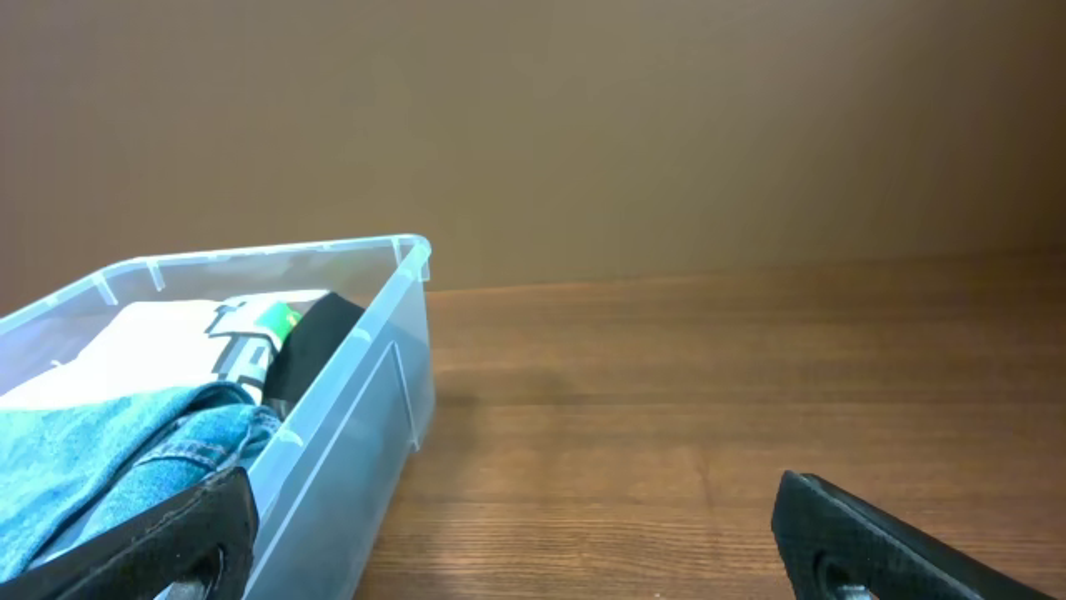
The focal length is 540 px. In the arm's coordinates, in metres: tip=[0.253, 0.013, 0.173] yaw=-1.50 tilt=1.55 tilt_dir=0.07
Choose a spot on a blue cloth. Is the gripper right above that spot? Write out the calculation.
Blue cloth: pixel (124, 439)
Spot straight below the gripper: below the picture
Gap right in the picture ≈ -0.182 m
Gap up in the picture ≈ 0.110 m
Picture right, in the arm's axes = (cos(yaw), sin(yaw)) = (cos(-1.50), sin(-1.50)) = (0.071, -0.997)
Picture up, in the arm's axes = (-sin(yaw), cos(yaw)) = (0.997, 0.071)
Move = gap right × picture right + gap up × picture up = -0.182 × (0.071, -0.997) + 0.110 × (0.997, 0.071) = (0.097, 0.189) m
Goal = tip + move = (0.253, 0.013) + (0.097, 0.189) = (0.350, 0.202) m
Distance to move = √(0.097² + 0.189²) = 0.212 m
Lined up (within 0.02 m)? 0.212 ≥ 0.02, so no
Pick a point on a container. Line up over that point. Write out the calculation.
Container: pixel (323, 474)
Spot straight below the gripper: below the picture
Gap right in the picture ≈ -0.100 m
Gap up in the picture ≈ 0.108 m
Picture right, in the arm's axes = (cos(yaw), sin(yaw)) = (cos(-1.50), sin(-1.50)) = (0.071, -0.997)
Picture up, in the arm's axes = (-sin(yaw), cos(yaw)) = (0.997, 0.071)
Move = gap right × picture right + gap up × picture up = -0.100 × (0.071, -0.997) + 0.108 × (0.997, 0.071) = (0.101, 0.107) m
Goal = tip + move = (0.253, 0.013) + (0.101, 0.107) = (0.354, 0.120) m
Distance to move = √(0.101² + 0.107²) = 0.147 m
Lined up to begin with (within 0.02 m)? 0.147 ≥ 0.02, so no
